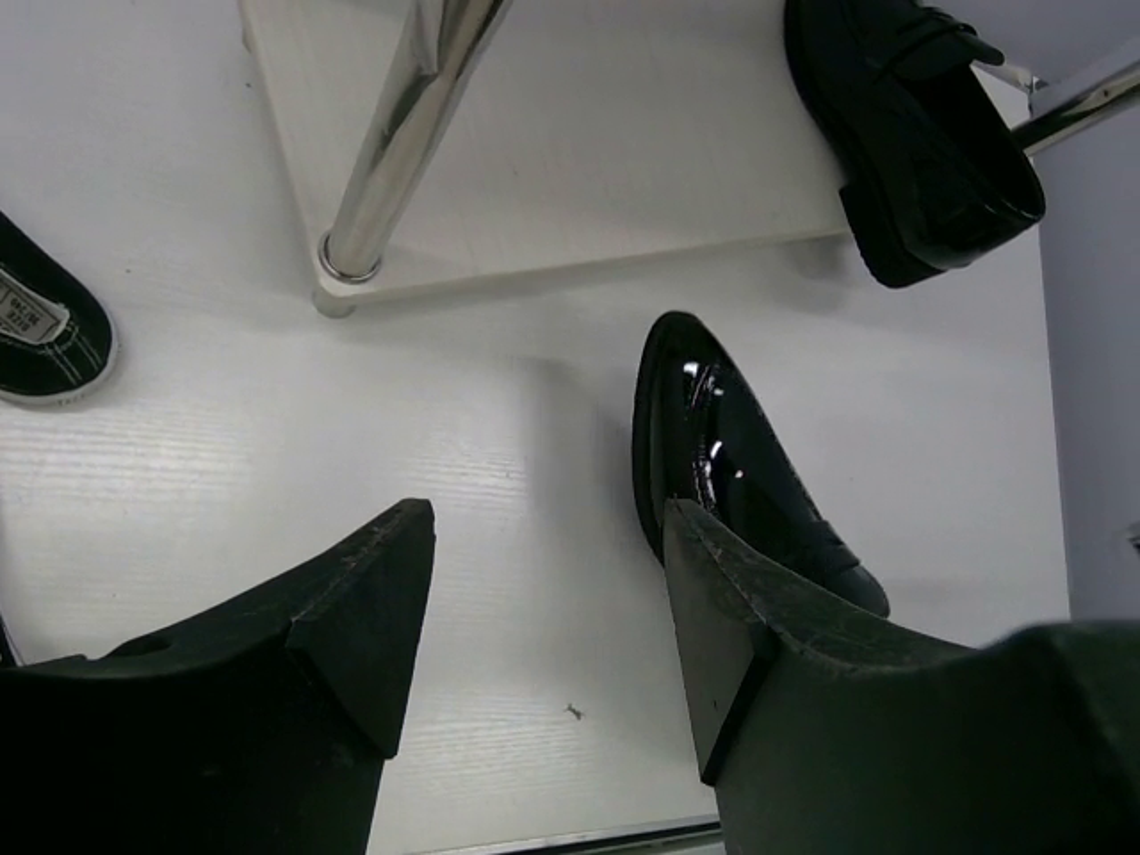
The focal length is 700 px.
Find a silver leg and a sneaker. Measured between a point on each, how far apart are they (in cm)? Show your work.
Silver leg: at (446, 36), depth ≈ 19.0 cm
Sneaker: at (57, 333), depth ≈ 28.2 cm
Offset across the image ≈ 18.9 cm
Depth offset = 28.2 − 19.0 = 9.2 cm
Total distance = √(offset across the image² + depth offset²) = √(18.9² + 9.2²) = 21.0 cm
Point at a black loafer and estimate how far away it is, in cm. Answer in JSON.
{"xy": [944, 186], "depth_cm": 44.8}
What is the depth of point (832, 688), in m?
0.055
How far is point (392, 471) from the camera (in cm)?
40.5
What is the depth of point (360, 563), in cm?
10.3
